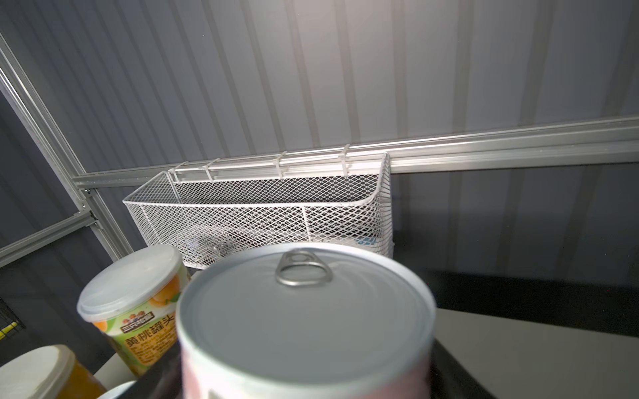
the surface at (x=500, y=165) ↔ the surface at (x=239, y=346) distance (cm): 28.0
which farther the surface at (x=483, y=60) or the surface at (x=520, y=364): surface at (x=483, y=60)
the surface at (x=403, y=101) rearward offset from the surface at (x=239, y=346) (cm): 19.8
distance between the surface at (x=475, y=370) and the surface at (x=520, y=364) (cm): 2.9
